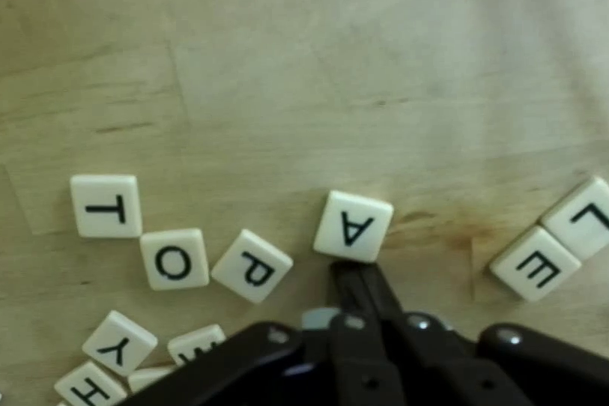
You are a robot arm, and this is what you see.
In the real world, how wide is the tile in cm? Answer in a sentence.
To fit around the tile, the fingers should spread 2.0cm.
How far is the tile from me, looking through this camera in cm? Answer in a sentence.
From the viewpoint of this photo, the tile is 16.0cm away.
